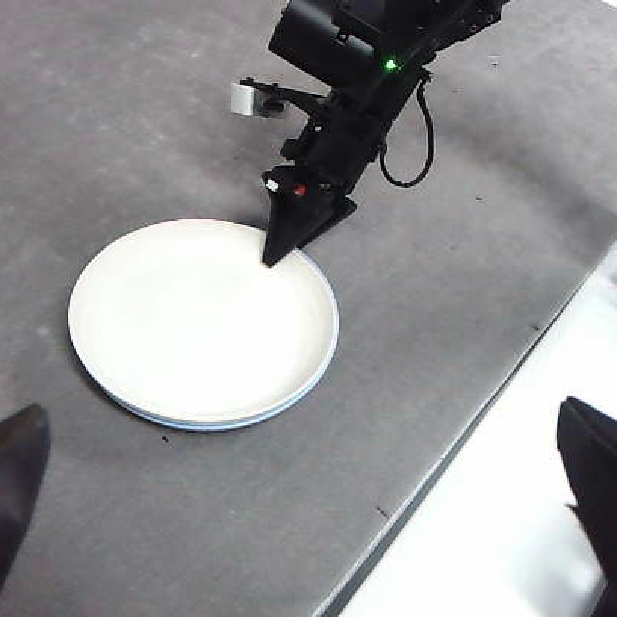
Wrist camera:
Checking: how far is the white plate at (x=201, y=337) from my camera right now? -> 540 mm
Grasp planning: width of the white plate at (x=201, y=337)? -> 208 mm
